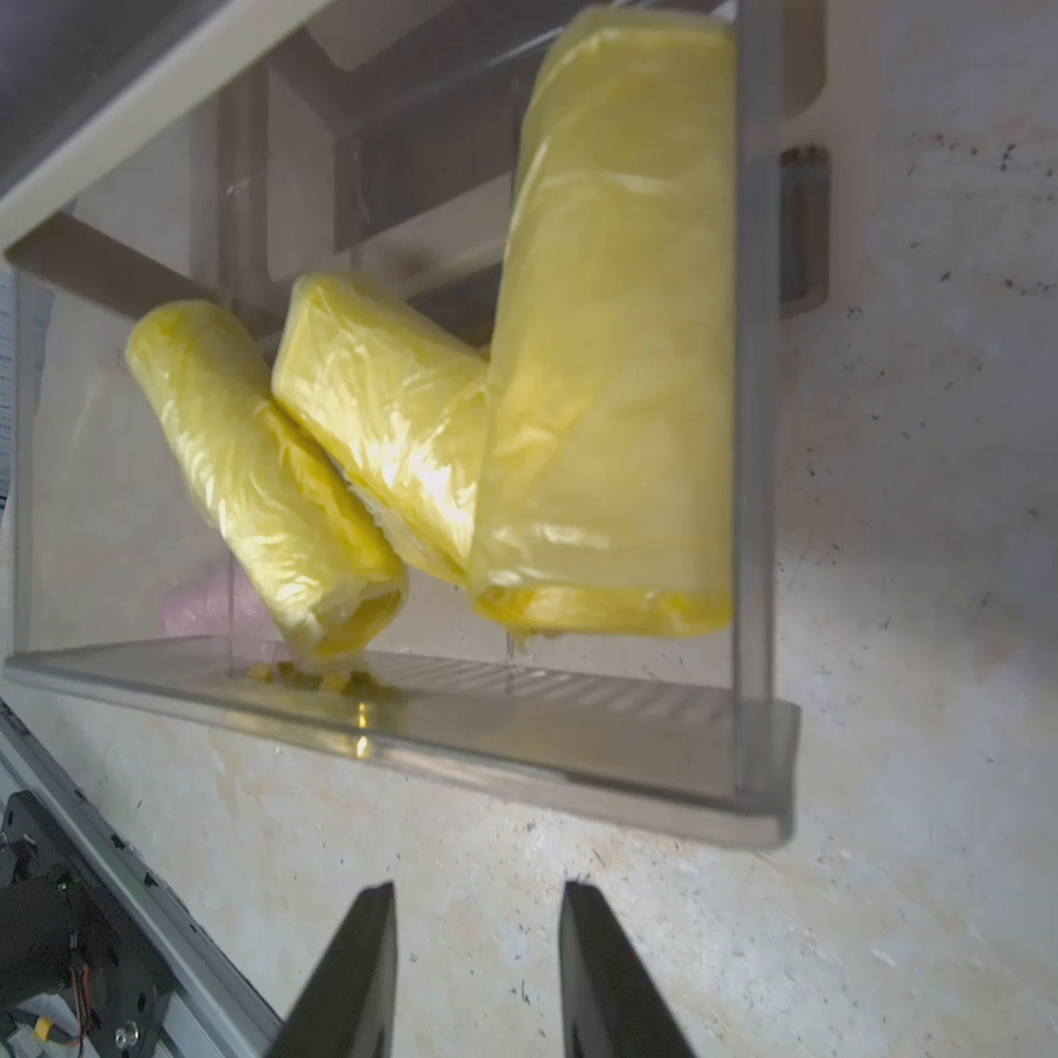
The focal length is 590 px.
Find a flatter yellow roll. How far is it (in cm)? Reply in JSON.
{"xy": [326, 570], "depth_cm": 13.7}
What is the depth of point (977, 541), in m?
0.17
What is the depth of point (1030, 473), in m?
0.16
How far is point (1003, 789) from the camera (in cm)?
16.2
